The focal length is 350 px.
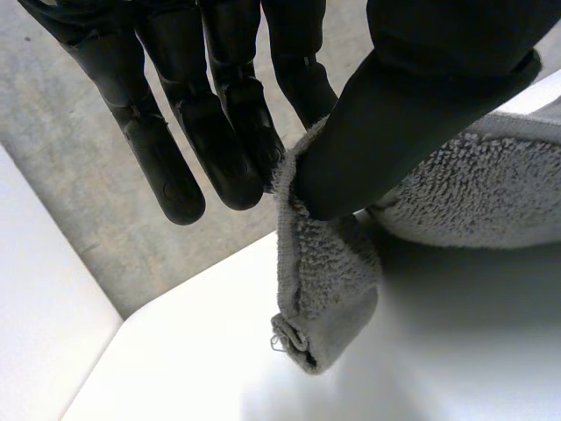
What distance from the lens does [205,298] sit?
19.61 inches

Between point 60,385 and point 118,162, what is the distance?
1.132ft

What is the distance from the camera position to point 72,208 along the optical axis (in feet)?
1.927

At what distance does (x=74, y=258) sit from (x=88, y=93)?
0.276 metres

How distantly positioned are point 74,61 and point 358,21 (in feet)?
1.616

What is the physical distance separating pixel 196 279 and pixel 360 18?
0.554 meters

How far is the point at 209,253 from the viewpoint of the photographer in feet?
2.086

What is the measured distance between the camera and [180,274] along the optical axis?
0.632 m

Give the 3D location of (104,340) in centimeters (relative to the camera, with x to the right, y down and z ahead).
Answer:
(-27.5, 19.8, 53.1)

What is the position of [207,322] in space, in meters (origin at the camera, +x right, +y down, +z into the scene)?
(-0.091, 0.134, 0.421)

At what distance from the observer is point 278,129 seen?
0.626m

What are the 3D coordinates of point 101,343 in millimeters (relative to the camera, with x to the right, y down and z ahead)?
(-274, 198, 519)

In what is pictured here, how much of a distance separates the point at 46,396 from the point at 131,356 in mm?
92

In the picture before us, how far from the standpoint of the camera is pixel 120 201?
598 mm

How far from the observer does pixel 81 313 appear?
51.5 centimetres

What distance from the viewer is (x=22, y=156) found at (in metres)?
0.563

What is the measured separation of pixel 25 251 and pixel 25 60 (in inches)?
12.06

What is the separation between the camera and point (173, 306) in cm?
54.0
